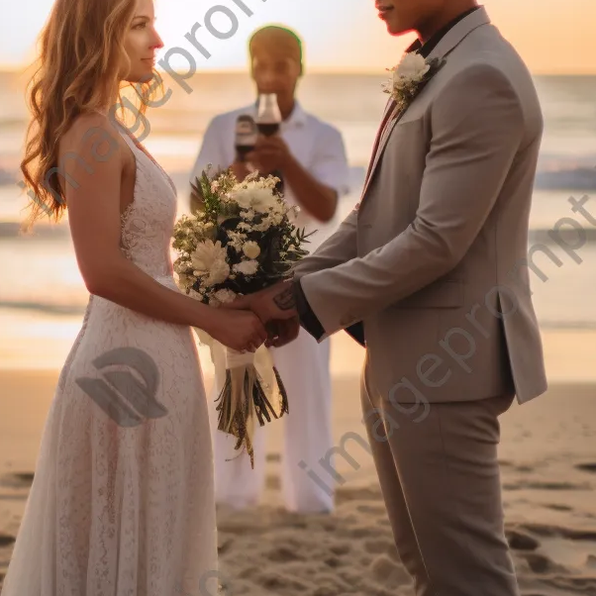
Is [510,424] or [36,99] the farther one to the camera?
[510,424]

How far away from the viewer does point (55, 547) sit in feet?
12.6

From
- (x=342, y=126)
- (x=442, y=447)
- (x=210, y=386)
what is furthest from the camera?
(x=342, y=126)

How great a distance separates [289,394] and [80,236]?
344cm

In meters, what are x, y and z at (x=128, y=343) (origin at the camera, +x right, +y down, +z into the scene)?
(-0.52, 0.14, 3.87)

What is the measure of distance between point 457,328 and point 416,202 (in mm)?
403

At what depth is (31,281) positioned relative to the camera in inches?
545

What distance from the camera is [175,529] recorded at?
3.87m

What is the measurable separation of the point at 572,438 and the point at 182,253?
5.16m

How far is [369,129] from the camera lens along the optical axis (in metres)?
27.6

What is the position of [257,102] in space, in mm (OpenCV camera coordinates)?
(-208, -1009, 6543)

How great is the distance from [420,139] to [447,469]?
956mm

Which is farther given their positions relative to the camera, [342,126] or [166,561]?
[342,126]

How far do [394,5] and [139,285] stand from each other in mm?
1135

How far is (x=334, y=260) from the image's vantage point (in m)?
4.11

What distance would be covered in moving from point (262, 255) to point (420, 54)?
2.68ft

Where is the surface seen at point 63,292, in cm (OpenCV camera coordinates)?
(-249, -6, 1333)

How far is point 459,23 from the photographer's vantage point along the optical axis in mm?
3772

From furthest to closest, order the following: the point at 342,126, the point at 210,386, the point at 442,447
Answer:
the point at 342,126
the point at 210,386
the point at 442,447

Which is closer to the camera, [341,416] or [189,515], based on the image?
[189,515]

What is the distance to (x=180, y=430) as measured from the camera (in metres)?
3.91

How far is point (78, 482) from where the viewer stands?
12.7 feet

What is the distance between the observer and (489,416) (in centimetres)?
368
